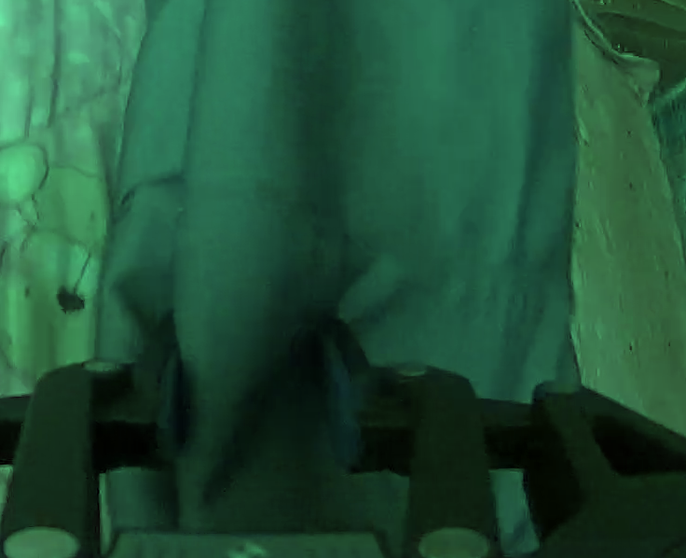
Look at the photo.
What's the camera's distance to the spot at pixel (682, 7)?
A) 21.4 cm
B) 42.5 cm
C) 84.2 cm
C)
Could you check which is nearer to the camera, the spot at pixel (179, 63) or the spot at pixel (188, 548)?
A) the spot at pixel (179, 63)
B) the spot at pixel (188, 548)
B)
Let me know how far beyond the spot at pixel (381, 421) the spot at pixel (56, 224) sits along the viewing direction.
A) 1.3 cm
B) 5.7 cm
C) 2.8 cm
B)
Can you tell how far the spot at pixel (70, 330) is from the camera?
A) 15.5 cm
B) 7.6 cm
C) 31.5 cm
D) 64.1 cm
A)
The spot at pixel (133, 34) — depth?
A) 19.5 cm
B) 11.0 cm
A)
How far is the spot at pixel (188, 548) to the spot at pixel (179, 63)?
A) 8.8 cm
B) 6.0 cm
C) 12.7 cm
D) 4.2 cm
C)
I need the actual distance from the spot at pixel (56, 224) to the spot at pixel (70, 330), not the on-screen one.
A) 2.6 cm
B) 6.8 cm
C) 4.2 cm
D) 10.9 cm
A)
